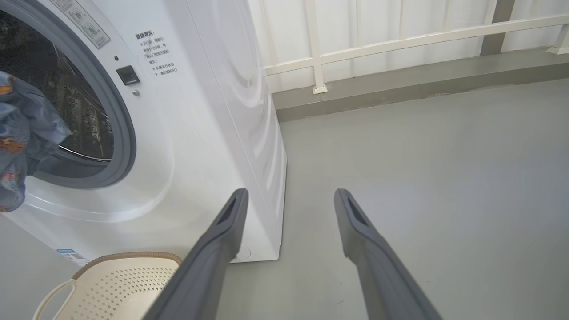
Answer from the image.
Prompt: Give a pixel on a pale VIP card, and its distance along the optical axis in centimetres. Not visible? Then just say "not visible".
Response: not visible

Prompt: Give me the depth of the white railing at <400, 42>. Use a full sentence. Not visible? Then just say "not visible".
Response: By my estimate, the white railing at <400, 42> is 90.4 centimetres from the camera.

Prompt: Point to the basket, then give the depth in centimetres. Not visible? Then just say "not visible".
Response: <120, 285>, 50.7 centimetres

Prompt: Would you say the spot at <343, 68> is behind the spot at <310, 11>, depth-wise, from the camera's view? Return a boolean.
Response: true

